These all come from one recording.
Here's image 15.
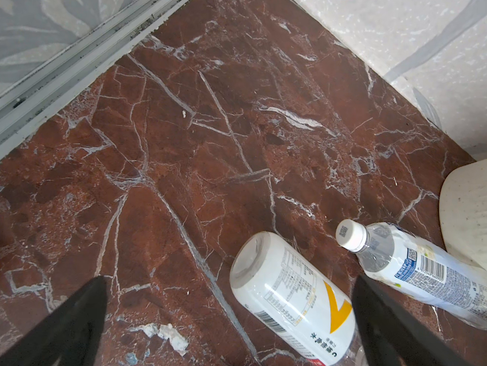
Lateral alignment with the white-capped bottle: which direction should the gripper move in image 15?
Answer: right
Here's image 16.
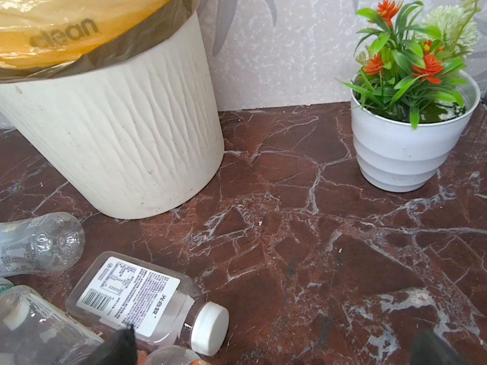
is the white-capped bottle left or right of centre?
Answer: left
